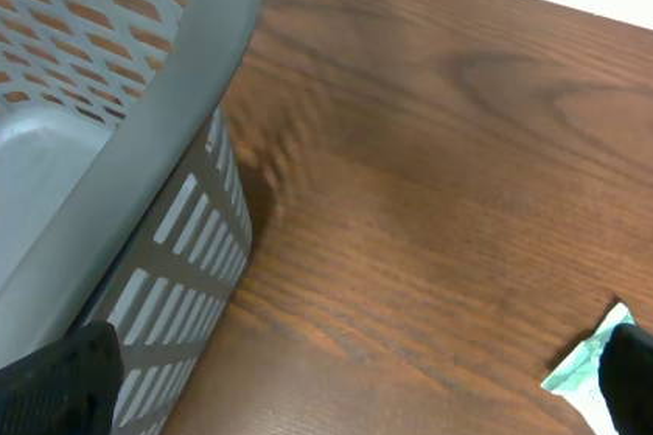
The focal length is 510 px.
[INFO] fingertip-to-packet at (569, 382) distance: 12.6 inches
